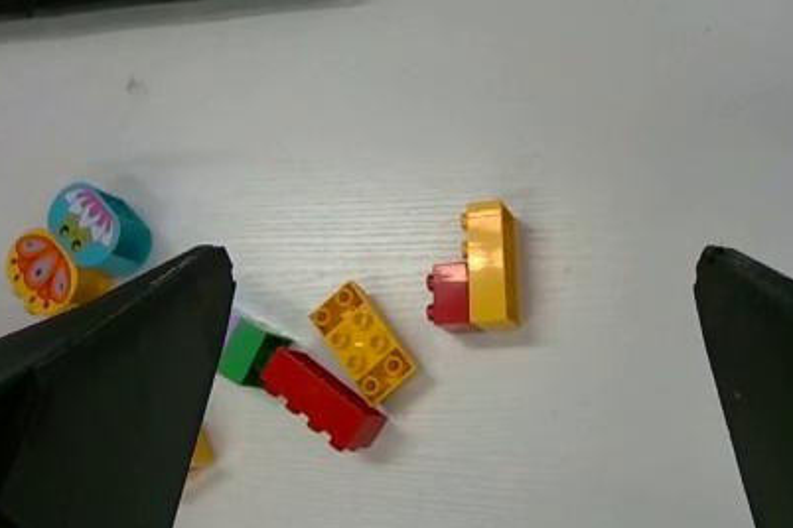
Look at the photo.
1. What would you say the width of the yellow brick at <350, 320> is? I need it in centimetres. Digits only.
3.2
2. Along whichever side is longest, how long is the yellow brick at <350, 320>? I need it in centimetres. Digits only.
6.1
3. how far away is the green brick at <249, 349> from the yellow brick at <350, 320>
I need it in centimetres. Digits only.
5.6
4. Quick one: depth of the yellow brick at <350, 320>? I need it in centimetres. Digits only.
41.8
